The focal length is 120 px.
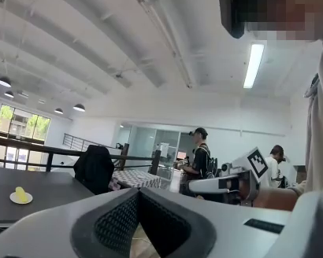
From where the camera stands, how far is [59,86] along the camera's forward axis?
12.243 feet

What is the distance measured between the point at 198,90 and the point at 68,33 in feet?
13.27

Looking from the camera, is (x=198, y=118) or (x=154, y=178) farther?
(x=198, y=118)

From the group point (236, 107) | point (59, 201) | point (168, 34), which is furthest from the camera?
point (236, 107)

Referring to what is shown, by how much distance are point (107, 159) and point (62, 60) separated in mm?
3957

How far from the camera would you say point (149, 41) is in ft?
7.64

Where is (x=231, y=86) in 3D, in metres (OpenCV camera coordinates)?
(1.995, -1.195, 3.129)

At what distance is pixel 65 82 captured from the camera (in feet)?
12.24

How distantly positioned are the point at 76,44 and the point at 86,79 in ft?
5.09

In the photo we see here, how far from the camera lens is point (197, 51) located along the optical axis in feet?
7.76

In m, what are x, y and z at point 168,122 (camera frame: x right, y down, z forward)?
(0.239, -0.211, 3.780)

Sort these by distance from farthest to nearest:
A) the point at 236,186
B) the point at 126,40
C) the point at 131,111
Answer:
the point at 131,111, the point at 126,40, the point at 236,186

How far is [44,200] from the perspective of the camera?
0.47 m

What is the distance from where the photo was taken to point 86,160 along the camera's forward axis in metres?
1.20

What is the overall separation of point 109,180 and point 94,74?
3.77 m

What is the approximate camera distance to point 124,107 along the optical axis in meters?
4.34

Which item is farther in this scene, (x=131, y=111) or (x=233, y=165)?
(x=131, y=111)

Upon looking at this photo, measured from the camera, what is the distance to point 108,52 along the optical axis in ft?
9.04

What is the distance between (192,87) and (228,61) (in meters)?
1.34

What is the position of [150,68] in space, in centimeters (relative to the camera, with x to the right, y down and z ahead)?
(-27.1, -176.8, 326.6)

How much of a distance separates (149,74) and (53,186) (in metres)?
3.46

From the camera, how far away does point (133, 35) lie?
2213mm

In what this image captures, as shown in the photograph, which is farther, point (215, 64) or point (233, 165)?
point (215, 64)
